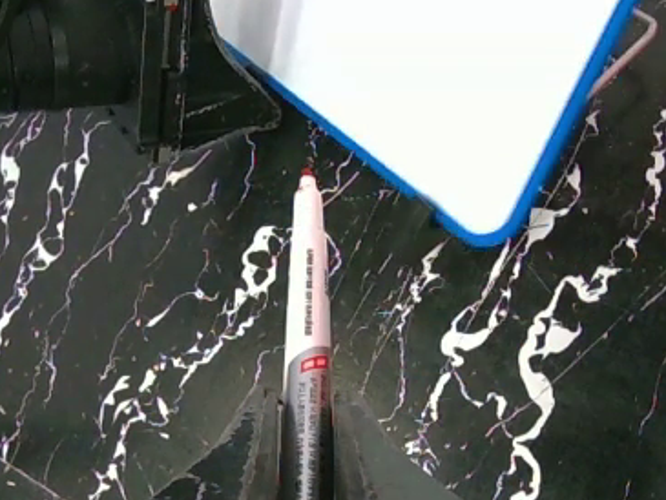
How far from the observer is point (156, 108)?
1.174ft

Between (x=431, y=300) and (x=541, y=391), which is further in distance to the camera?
(x=431, y=300)

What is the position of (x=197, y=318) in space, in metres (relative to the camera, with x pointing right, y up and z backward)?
(-0.081, -0.042, -0.426)

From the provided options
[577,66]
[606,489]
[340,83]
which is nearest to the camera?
[577,66]

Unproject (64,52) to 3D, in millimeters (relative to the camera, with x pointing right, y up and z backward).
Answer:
(-121, 89, -329)

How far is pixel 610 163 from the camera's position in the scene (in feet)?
1.24

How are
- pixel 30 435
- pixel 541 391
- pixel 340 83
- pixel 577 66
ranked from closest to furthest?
pixel 577 66, pixel 541 391, pixel 340 83, pixel 30 435

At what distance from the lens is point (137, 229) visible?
46.0 cm

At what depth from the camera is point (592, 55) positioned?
0.28m

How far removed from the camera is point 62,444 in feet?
1.41

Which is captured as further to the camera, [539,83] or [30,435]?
[30,435]

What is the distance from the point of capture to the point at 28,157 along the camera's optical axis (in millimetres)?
510

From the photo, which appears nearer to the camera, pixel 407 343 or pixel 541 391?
pixel 541 391

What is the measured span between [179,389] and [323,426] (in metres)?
0.30

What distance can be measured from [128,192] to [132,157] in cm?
2.5

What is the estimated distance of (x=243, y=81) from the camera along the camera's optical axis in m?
0.40

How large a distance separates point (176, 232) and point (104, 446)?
138mm

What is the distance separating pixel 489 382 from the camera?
36.1cm

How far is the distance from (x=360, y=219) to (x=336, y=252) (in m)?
0.02

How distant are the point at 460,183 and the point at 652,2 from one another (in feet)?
0.56

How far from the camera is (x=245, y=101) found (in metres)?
0.41

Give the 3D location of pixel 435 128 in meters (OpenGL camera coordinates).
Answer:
(0.046, 0.054, -0.333)

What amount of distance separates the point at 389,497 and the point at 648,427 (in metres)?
0.29
